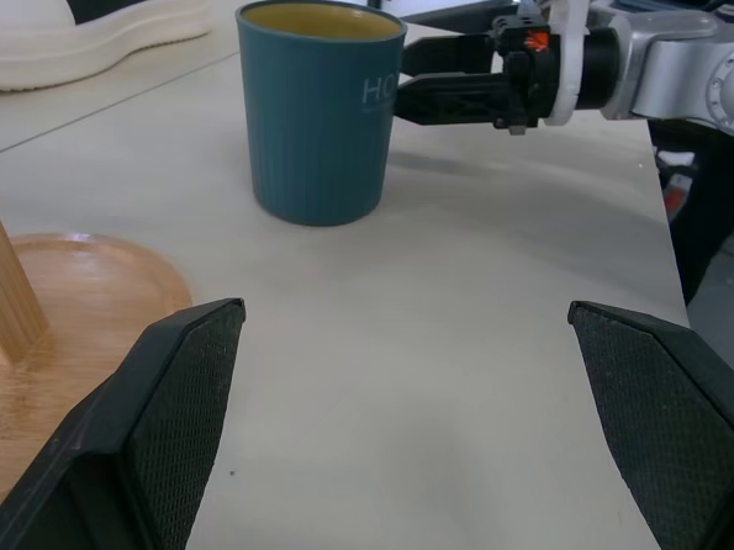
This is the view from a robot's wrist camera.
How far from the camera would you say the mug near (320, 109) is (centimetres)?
22.6cm
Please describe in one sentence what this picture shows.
The picture shows a pale tabletop with a teal cup near a robotic gripper, a round wooden tray at the left, and two dark gripper fingers in the foreground.
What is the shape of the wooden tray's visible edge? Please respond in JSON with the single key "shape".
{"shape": "curved"}
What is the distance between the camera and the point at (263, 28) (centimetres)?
21.2cm
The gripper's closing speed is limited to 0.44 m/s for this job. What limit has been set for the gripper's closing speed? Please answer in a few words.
0.44 m/s
